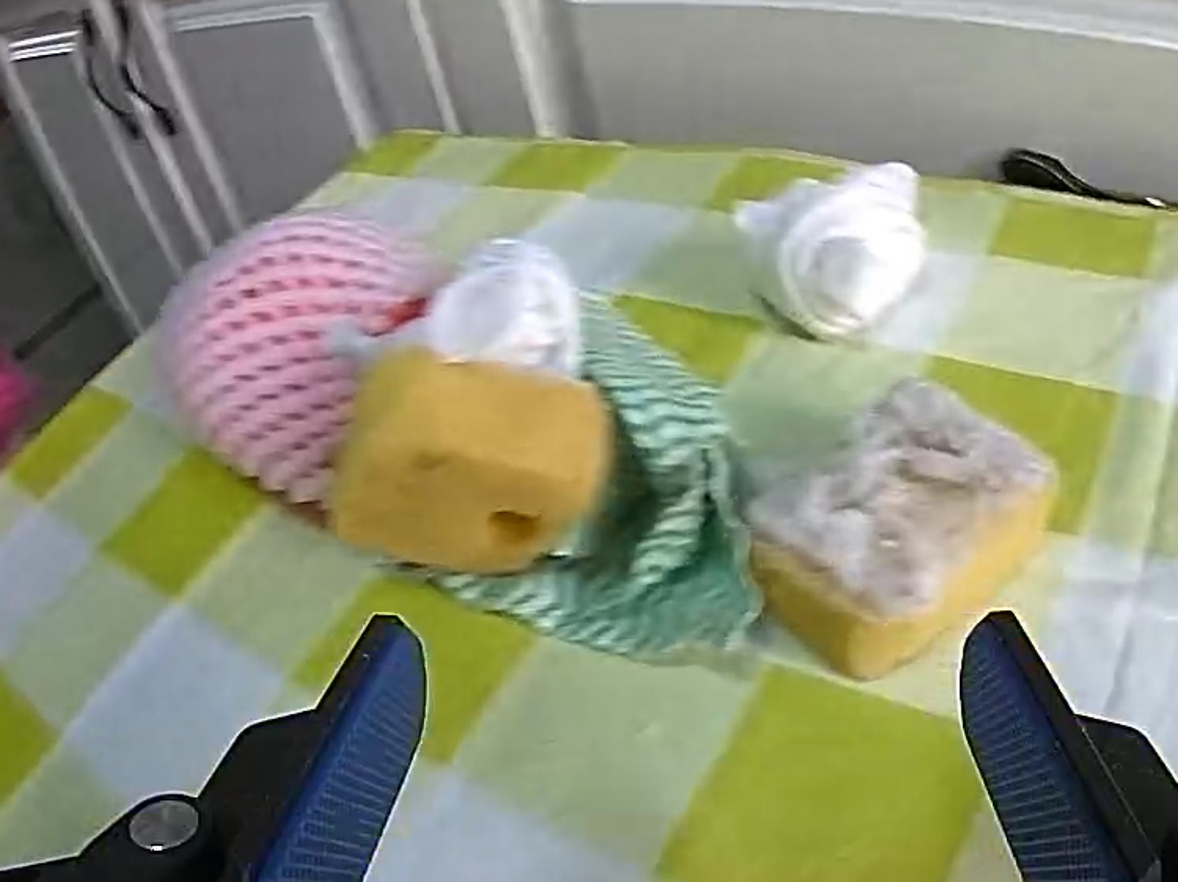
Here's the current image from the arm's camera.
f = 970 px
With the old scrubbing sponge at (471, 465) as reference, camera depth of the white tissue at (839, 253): farther.
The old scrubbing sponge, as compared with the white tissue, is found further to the left in the image.
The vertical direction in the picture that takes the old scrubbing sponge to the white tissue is up.
